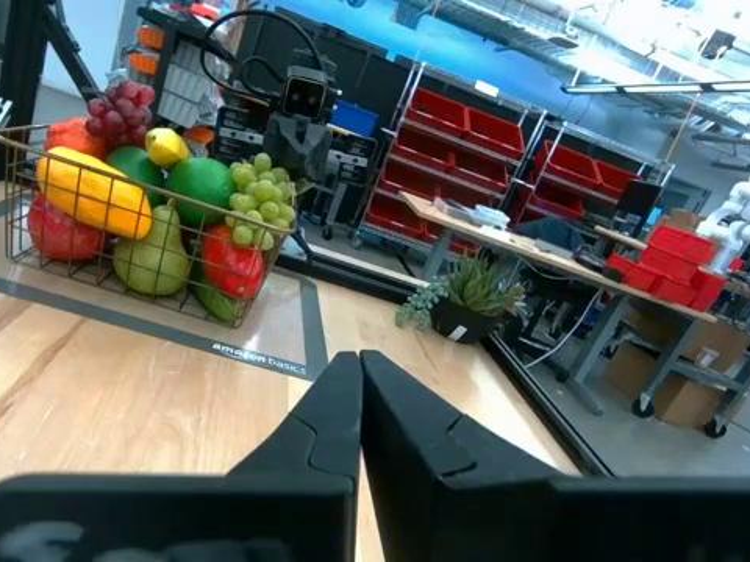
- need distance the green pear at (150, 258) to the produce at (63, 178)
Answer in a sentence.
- The distance from the green pear at (150, 258) to the produce at (63, 178) is 4.1 in.
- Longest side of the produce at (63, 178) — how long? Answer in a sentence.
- The span of the produce at (63, 178) along its longest direction is 4.4 in.
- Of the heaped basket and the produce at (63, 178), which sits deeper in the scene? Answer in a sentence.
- As for the heaped basket and the produce at (63, 178), the farther away is the heaped basket.
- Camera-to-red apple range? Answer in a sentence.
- The camera is separated from the red apple by 19.2 in.
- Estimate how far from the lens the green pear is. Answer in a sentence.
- Relative to the camera, the green pear sits at a depth of 19.3 in.
